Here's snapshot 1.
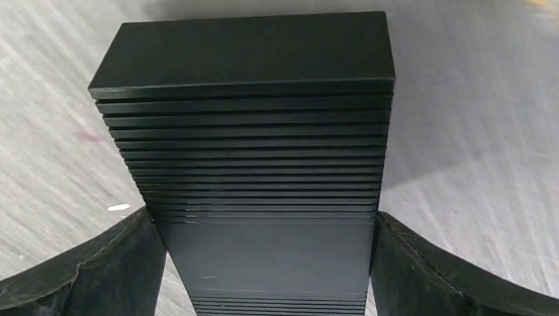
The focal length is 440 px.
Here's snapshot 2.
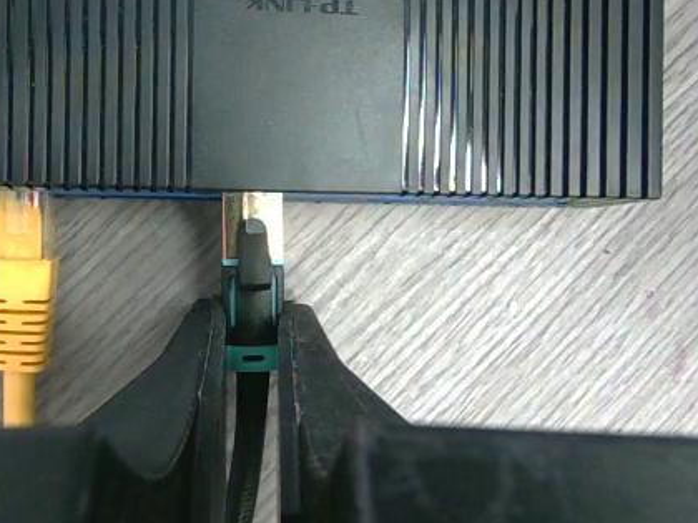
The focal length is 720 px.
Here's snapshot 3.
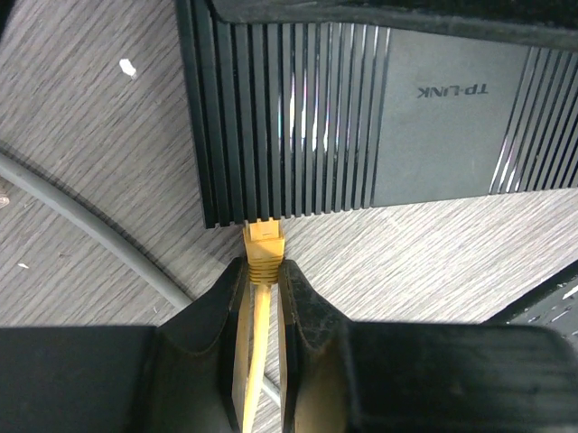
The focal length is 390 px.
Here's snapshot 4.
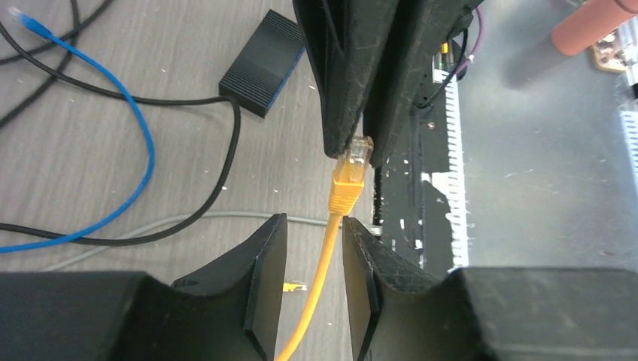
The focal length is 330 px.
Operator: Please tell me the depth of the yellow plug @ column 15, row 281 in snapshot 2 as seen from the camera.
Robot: Roughly 0.126 meters.
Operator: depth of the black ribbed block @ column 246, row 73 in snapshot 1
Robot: It's 0.096 meters away.
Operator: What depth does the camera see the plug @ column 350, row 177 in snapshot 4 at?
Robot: Around 0.139 meters.
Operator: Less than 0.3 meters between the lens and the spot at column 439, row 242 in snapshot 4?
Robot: No
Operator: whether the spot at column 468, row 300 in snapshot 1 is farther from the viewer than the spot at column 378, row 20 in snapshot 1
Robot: No
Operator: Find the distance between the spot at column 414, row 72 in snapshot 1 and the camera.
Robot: Close to 0.132 meters.
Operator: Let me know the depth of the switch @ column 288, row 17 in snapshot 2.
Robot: Depth: 0.124 meters.
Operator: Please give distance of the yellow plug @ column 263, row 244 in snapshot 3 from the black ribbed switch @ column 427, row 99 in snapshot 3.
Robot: My estimate is 0.067 meters.
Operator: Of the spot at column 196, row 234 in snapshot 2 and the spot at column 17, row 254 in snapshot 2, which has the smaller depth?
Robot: the spot at column 17, row 254 in snapshot 2
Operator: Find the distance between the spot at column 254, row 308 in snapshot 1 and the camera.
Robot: I'd estimate 0.160 meters.
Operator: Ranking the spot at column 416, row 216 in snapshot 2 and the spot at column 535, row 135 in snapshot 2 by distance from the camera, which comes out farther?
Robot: Probably the spot at column 416, row 216 in snapshot 2.
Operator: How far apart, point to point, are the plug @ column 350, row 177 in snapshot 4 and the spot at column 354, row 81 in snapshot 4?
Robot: Looks like 0.042 meters.
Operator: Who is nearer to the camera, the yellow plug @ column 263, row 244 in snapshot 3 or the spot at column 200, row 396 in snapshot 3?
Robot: Closer: the spot at column 200, row 396 in snapshot 3
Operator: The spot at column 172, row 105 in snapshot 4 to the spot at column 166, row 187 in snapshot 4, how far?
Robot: Straight line: 0.104 meters.
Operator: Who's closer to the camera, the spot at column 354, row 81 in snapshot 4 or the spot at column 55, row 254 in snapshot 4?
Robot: The spot at column 354, row 81 in snapshot 4 is closer to the camera.
